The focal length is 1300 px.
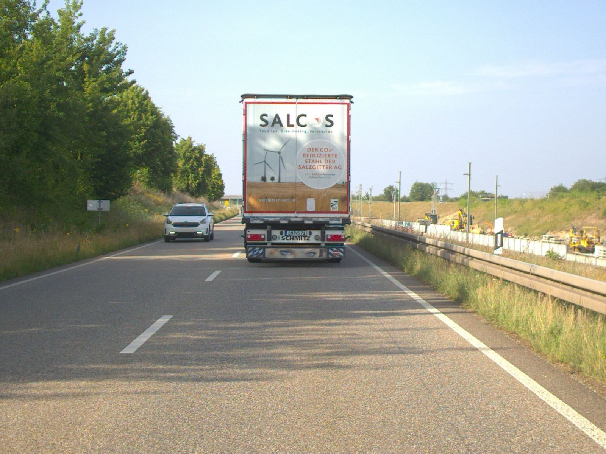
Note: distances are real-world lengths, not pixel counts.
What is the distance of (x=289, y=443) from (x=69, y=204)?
4343 centimetres

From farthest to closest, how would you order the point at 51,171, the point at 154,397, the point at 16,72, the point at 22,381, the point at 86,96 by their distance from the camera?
1. the point at 86,96
2. the point at 51,171
3. the point at 16,72
4. the point at 22,381
5. the point at 154,397

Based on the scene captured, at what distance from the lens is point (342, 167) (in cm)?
2959

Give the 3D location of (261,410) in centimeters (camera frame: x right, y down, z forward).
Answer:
(-31, 137, 976)

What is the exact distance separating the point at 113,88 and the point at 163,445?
49.7 m

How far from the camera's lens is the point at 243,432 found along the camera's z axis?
879cm

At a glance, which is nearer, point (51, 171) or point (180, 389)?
point (180, 389)

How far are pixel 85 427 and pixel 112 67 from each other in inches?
2023

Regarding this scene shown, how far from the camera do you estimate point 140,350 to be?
13410mm

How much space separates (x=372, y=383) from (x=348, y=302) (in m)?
8.88

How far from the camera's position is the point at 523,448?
8263mm

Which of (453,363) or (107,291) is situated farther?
(107,291)

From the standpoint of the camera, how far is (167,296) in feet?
70.2

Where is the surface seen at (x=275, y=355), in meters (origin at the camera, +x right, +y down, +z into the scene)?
(-0.28, 1.30, 13.26)

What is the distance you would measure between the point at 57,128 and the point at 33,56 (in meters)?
5.36

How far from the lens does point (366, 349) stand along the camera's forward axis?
13.8 metres

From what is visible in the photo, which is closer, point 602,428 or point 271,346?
point 602,428

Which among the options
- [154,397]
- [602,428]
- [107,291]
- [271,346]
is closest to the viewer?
[602,428]

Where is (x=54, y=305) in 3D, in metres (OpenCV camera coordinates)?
(-3.72, 1.17, 19.45)

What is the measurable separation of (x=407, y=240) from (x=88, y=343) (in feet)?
78.0

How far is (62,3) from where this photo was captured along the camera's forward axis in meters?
55.5

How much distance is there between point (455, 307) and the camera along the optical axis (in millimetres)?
19186

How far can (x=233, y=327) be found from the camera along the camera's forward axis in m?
16.0
